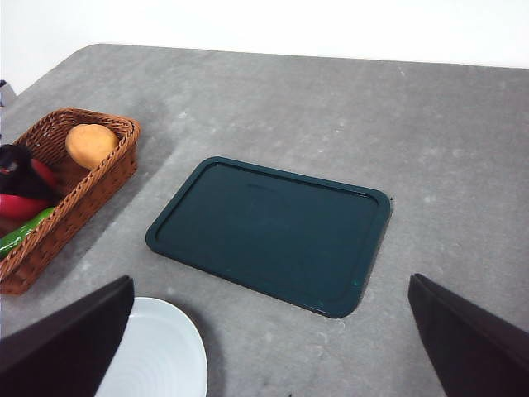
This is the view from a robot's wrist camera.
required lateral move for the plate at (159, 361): Left.
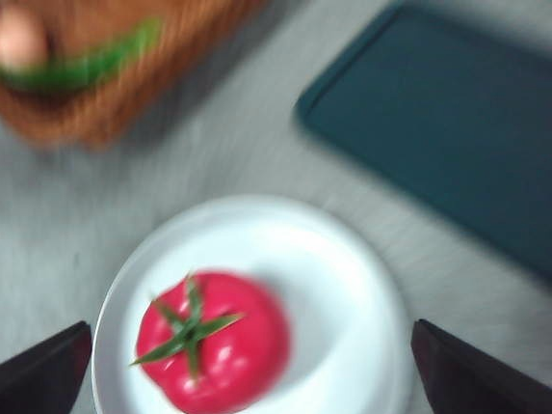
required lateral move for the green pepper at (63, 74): Left.
